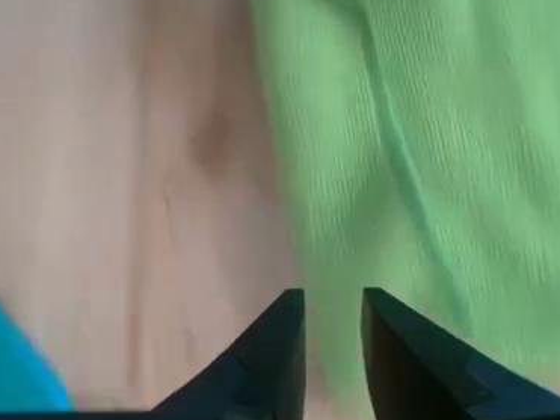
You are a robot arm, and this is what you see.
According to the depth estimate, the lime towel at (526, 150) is 19.1cm from the camera.
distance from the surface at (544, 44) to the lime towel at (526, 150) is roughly 5.2cm
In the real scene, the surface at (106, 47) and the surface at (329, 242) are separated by 13.5cm, point to point.
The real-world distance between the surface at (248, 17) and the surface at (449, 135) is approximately 10.4cm.
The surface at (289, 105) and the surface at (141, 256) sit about 8.6cm from each other.
